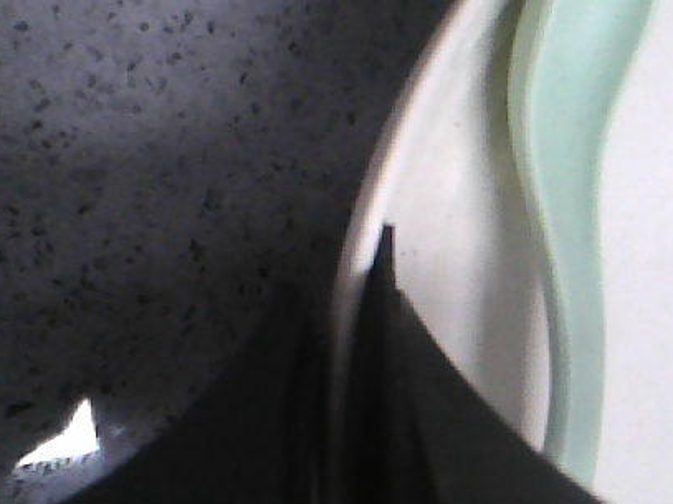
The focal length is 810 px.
The estimated depth of the point at (248, 385) from the camera is 93 millimeters.
From the viewpoint of this photo, the point at (422, 265) is 150 millimeters away.
The point at (369, 152) lies at a distance from the point at (422, 265) of about 38 millimeters.
The distance from the camera to the point at (369, 152) is 178 millimeters.
From where the picture was taken, the point at (483, 90) is about 151 millimeters away.
Looking through the camera, the point at (602, 357) is about 177 millimeters away.
Going straight from the point at (556, 28) to the point at (483, 90) covers 17 millimeters.
The camera is separated from the point at (556, 28) by 145 millimeters.
